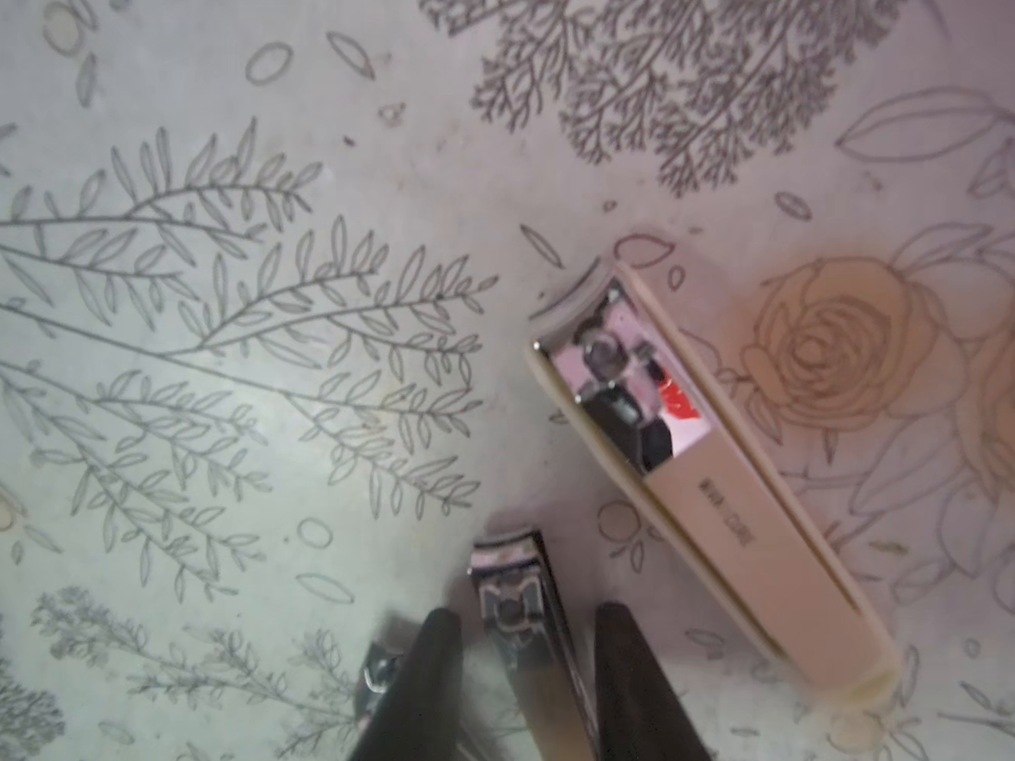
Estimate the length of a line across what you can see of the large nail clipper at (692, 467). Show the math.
Real span ≈ 8.7 cm
Endpoints: (565, 295), (868, 706)
Span in pixels = sqrt((868 - 565)^2 + (706 - 295)^2) = 511 px
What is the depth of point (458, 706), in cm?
9.6
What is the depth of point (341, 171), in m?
0.078
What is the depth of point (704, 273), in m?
0.080
